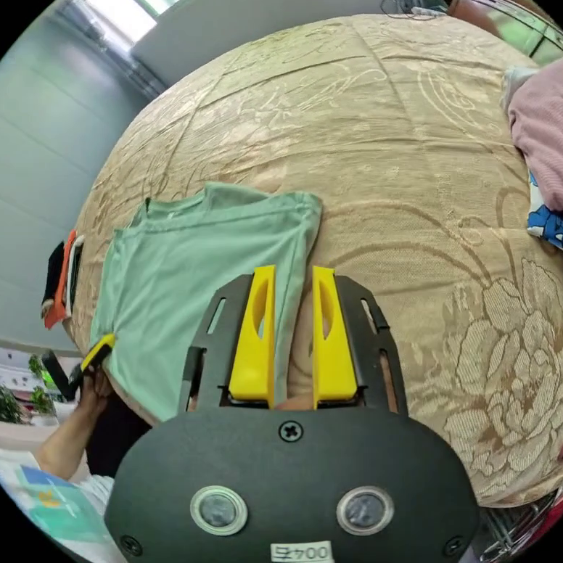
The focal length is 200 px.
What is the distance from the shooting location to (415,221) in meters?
0.207

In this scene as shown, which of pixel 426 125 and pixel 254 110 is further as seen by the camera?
pixel 254 110

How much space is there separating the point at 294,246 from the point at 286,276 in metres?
0.038

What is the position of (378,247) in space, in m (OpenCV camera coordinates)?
(0.114, -0.040, 0.219)

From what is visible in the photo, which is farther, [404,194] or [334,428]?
[404,194]

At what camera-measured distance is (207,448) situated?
0.042 meters

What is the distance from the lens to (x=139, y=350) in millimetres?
334

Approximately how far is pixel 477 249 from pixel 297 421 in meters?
0.268

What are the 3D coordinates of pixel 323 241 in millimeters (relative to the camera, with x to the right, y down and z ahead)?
(52, -51, 249)

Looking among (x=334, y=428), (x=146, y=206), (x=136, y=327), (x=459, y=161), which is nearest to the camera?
(x=334, y=428)

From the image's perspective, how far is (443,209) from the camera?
0.194 m

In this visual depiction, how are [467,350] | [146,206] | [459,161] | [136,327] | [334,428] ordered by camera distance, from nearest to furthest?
[334,428] < [467,350] < [459,161] < [136,327] < [146,206]

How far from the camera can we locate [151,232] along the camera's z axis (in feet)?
1.345

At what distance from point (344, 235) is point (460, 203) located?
0.168 metres

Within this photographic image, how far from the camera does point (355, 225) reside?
0.236m

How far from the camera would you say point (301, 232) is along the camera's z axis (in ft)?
0.809

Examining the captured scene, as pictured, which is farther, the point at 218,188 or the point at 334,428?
the point at 218,188

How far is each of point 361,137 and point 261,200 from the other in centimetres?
19.5

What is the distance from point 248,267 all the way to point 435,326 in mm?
234

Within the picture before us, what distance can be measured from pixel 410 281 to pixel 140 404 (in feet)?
1.686

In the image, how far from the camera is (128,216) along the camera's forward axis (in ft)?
1.682

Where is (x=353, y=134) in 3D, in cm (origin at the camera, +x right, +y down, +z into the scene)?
(11.5, -24.3, 26.9)

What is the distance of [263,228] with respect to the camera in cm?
26.9
